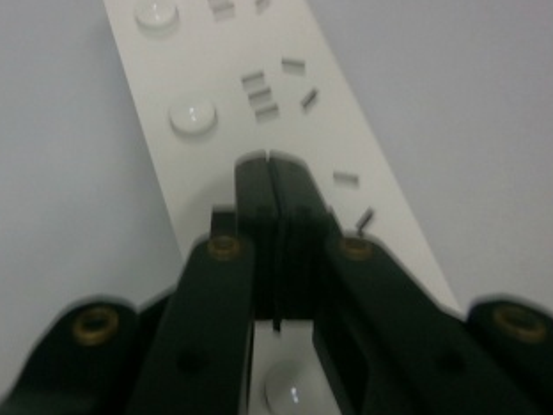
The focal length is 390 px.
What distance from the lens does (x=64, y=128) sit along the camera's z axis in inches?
5.88

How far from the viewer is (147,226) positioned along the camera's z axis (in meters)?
0.14

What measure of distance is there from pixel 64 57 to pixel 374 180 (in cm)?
14.1

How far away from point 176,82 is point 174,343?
9.5 cm

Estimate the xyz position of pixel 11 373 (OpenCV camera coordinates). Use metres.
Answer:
(-0.090, 0.056, 0.122)

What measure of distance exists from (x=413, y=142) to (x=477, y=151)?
25 millimetres

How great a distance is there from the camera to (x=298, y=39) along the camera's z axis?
0.13 metres

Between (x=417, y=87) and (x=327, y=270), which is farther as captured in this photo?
(x=417, y=87)

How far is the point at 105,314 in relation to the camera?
0.199 feet

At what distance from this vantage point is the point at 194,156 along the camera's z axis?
117 millimetres

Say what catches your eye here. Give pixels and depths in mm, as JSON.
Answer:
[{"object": "round button", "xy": [192, 116], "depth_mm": 119}]

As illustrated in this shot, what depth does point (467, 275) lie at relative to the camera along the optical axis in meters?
0.14

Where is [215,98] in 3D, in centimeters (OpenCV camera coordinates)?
(-2.0, -3.5, 12.3)

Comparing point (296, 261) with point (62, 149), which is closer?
point (296, 261)

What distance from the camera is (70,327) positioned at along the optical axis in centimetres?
5.7

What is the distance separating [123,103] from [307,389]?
0.418ft

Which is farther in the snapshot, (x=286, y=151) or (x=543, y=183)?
(x=543, y=183)

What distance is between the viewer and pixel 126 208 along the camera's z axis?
142 millimetres
